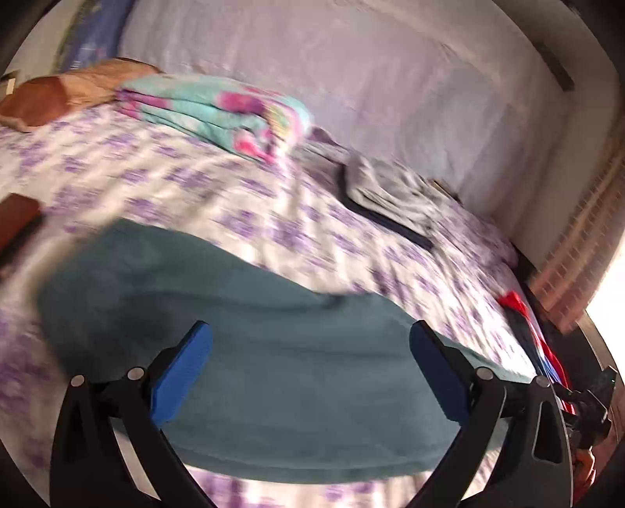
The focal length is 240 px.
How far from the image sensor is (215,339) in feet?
0.433

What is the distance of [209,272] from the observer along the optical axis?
0.150 m

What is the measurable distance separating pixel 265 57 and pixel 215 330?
84.2 cm

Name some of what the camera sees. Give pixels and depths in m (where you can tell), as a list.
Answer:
- folded turquoise-and-pink blanket (219, 110): 0.371 m
- brown pillow (59, 94)
- purple-flowered sheet (176, 184): 0.247 m

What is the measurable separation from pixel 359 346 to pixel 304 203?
256mm

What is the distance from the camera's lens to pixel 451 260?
1.833 feet

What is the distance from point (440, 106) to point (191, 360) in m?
0.930

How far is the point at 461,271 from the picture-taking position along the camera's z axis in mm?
540

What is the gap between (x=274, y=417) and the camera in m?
0.117

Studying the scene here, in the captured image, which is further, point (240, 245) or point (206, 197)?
point (206, 197)

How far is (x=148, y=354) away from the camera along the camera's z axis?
0.099m

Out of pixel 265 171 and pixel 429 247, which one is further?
pixel 429 247

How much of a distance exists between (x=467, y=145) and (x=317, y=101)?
56.1 cm

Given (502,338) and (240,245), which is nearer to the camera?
(240,245)

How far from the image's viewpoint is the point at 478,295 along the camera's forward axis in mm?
484

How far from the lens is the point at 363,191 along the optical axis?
0.457 meters

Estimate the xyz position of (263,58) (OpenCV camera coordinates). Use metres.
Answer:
(-0.156, -0.660, 0.586)

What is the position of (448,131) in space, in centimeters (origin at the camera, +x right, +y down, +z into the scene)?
(48.7, -44.1, 65.9)
